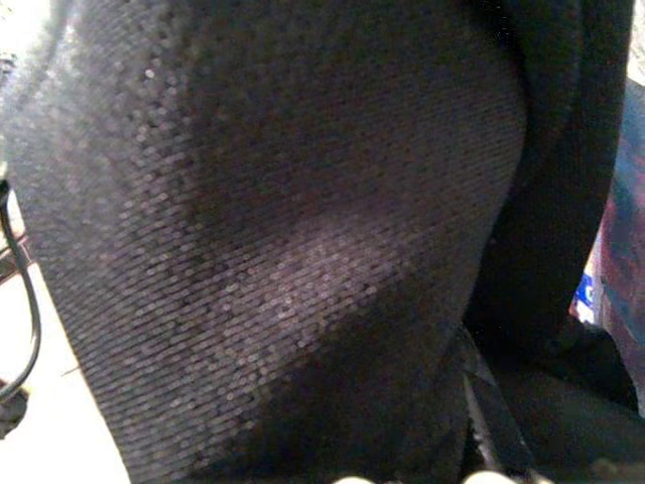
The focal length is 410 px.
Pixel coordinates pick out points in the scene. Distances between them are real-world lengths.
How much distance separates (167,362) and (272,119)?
0.038 metres

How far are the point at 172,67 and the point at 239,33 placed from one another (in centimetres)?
1.1

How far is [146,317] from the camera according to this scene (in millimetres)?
56

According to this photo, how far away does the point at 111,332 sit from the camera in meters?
0.058

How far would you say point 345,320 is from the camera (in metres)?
0.056

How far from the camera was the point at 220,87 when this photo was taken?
60 mm

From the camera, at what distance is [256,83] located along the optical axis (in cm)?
6.1

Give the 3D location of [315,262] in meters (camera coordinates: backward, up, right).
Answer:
(-0.057, -0.003, -0.001)

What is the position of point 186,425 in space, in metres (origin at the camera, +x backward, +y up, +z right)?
(-0.056, -0.026, -0.019)

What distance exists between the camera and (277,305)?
0.183 ft

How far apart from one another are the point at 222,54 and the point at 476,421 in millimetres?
67

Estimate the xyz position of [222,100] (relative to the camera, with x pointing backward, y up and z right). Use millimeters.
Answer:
(-60, 20, -15)

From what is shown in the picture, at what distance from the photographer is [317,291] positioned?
2.19 inches

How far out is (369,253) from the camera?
5.7 centimetres

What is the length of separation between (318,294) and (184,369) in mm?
21

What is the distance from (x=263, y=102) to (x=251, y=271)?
0.026 meters

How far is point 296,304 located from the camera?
5.6 centimetres
